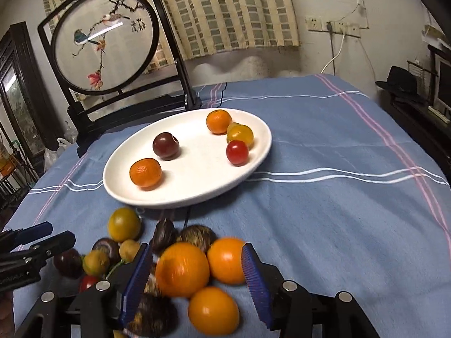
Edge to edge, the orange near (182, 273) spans 1.6 inches.
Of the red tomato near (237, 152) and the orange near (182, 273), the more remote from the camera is the red tomato.
